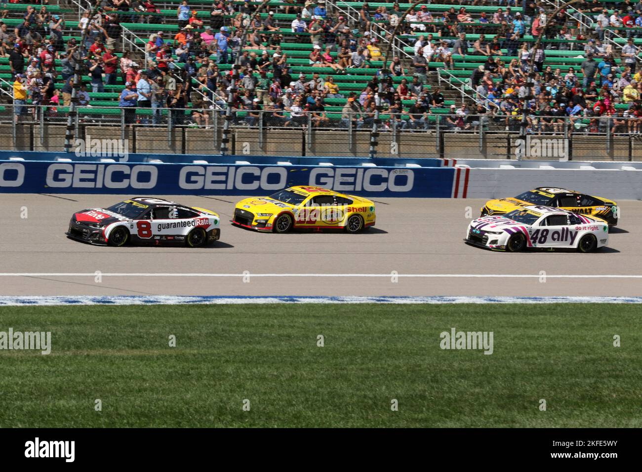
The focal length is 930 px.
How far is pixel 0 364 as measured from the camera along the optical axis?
10.3m

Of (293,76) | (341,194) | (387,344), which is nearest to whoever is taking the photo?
(387,344)

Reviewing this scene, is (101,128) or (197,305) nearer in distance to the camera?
(197,305)

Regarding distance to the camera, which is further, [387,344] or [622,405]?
[387,344]

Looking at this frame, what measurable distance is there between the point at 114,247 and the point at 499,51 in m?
20.3

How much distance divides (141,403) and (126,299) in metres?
7.24

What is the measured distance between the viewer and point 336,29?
111 feet

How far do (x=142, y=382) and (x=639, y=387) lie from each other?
5.31 metres

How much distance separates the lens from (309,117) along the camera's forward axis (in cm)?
2803

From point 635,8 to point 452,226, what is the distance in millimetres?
20777

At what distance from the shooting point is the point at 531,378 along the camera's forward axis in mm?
10430

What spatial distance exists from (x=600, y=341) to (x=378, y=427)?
5.86 metres

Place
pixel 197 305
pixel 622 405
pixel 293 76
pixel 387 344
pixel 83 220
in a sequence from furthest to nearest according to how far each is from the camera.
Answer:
pixel 293 76
pixel 83 220
pixel 197 305
pixel 387 344
pixel 622 405

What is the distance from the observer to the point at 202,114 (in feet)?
89.4

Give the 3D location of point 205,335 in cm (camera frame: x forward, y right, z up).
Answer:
(1247, -155, -133)

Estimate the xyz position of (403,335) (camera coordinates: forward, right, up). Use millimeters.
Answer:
(13039, 1155, -1396)

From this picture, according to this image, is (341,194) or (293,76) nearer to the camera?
(341,194)

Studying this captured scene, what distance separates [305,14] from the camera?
3441cm

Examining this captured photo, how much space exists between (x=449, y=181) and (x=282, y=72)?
21.5 feet

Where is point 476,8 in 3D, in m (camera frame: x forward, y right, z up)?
(38.16, 6.35, 9.31)

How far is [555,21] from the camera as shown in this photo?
38531 mm

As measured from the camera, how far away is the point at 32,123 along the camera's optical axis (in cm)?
2586
